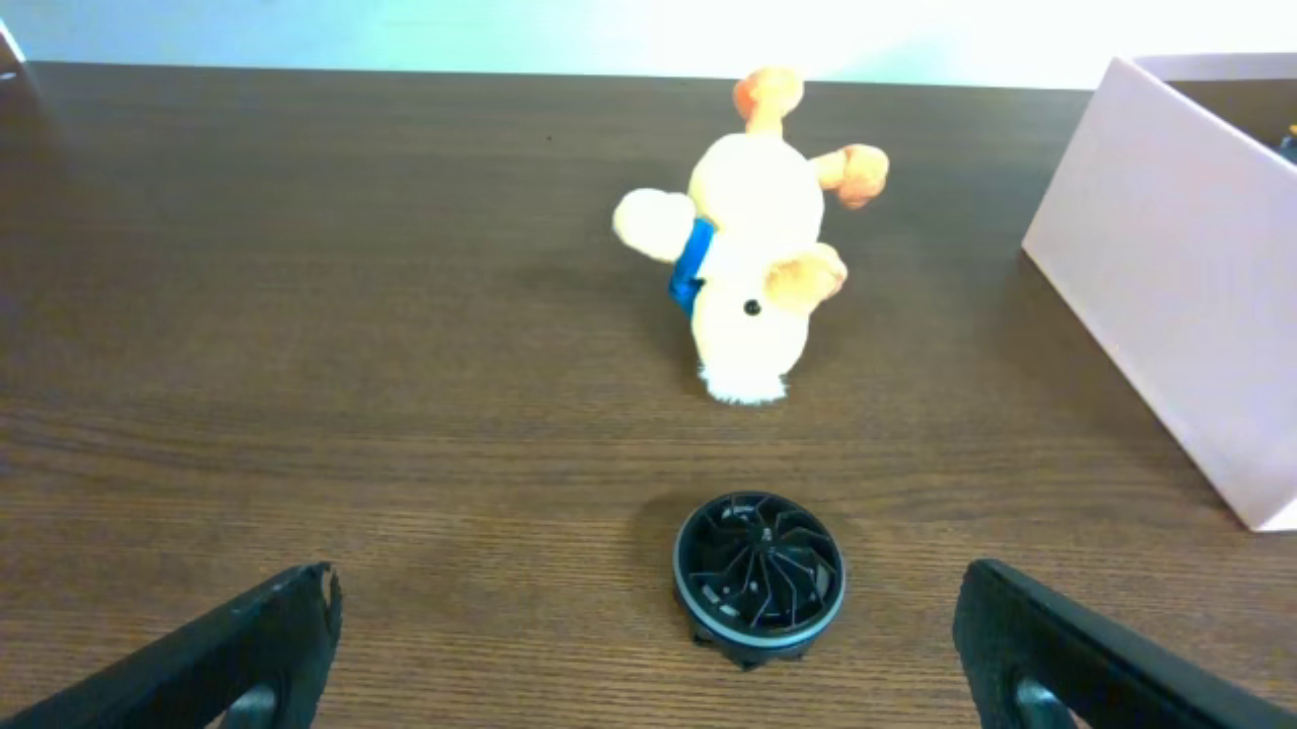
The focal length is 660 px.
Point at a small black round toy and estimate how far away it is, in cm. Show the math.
Location: (758, 557)
Endpoints: (738, 492), (779, 657)
Span in the image = sqrt((779 - 738)**2 + (657 - 492)**2) = 170 px
Real span ~ 5.2 cm
Distance from the camera = focal length * real span / span in the image = 660 * 5.2 / 170 = 20.2 cm
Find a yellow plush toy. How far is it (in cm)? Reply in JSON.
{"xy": [758, 272], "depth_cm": 26.7}
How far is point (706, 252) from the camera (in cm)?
26.8
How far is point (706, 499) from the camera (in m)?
0.243
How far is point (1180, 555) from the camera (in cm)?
22.8
